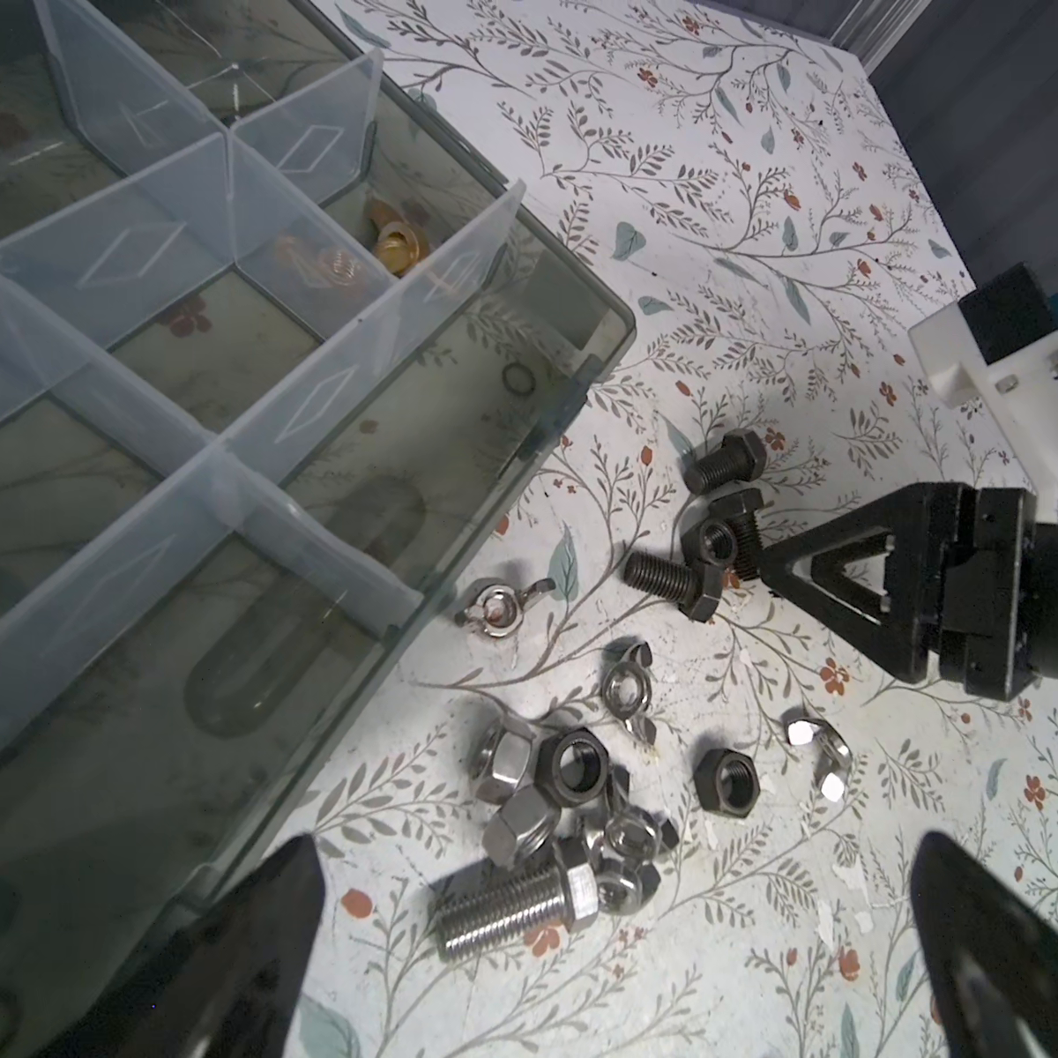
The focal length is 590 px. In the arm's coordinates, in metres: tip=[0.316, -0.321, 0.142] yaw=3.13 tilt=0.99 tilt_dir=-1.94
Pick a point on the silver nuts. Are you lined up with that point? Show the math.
Silver nuts: pixel (500, 774)
Where the gripper would land if lowered vertically: (436, 842)
Gap right in the picture ≈ 0.013 m
Gap up in the picture ≈ 0.019 m
Picture right, in the arm's axes = (cos(yaw), sin(yaw)) = (cos(3.13), sin(3.13)) = (-1.000, 0.012)
Picture up, in the arm's axes = (-sin(yaw), cos(yaw)) = (-0.012, -1.000)
Move = gap right × picture right + gap up × picture up = 0.013 × (-1.000, 0.012) + 0.019 × (-0.012, -1.000) = (-0.013, -0.019) m
Target = tip + move = (0.316, -0.321) + (-0.013, -0.019) = (0.303, -0.340) m
Length of the move = √((-0.013)² + (-0.019)²) = 0.023 m
Lined up (within 0.02 m)? 0.023 ≥ 0.02, so no
